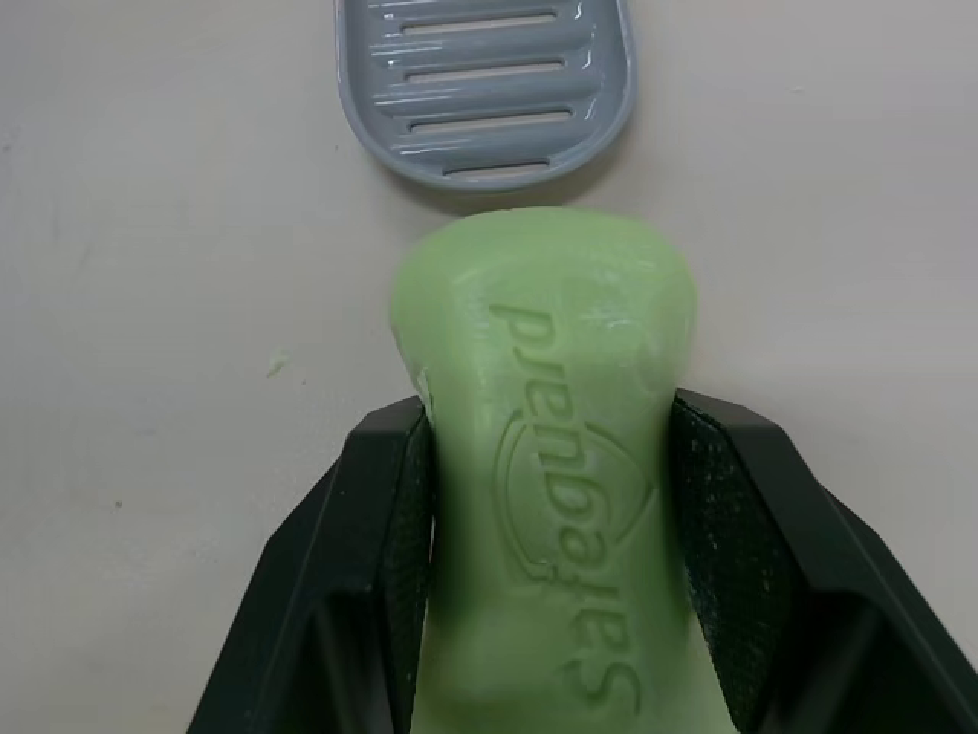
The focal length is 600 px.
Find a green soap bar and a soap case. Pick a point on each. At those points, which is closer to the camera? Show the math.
Green soap bar: pixel (541, 321), depth ≈ 8.5 cm
Soap case: pixel (474, 95), depth ≈ 11.5 cm
Depths: 8.5 < 11.5
Closer to the camera: green soap bar
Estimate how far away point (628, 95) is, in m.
0.11
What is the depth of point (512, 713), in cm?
7.5
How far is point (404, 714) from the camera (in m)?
0.07
